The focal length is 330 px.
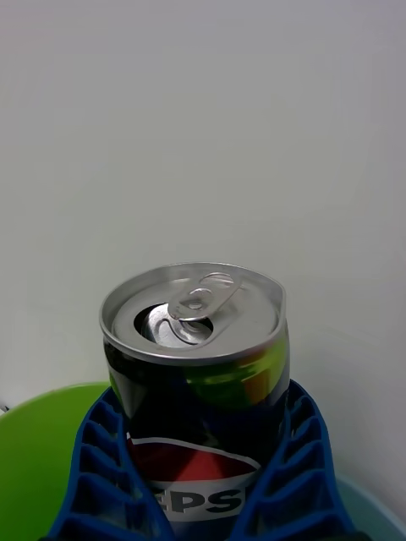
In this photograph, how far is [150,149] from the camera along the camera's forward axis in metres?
0.223

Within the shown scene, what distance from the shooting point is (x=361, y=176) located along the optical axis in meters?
0.157

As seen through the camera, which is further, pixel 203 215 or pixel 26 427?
pixel 26 427

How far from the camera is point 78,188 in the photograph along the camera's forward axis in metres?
0.282

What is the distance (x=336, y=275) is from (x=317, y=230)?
26mm

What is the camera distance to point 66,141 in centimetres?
27.0

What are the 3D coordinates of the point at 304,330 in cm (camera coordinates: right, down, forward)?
(6.4, 3.5, 20.3)

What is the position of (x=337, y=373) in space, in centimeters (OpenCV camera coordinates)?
(8.3, 6.0, 19.9)

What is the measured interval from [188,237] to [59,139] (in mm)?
145

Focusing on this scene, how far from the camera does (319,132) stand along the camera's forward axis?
16.1 cm

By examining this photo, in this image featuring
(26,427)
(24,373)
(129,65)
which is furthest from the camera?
(24,373)

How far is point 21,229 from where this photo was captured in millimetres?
365

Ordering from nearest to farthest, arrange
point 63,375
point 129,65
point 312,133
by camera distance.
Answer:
point 312,133
point 129,65
point 63,375

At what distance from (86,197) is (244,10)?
0.586 feet

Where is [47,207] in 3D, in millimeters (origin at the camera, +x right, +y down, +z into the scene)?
(-147, -64, 320)

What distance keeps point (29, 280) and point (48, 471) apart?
0.210 meters

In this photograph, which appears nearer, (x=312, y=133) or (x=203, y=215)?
(x=312, y=133)

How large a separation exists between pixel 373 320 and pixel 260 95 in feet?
0.434

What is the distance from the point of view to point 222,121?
0.187m

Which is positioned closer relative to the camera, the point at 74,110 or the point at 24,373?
the point at 74,110

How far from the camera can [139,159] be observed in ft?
0.760

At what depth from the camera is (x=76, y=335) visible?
0.377 m

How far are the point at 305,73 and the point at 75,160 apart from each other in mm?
191
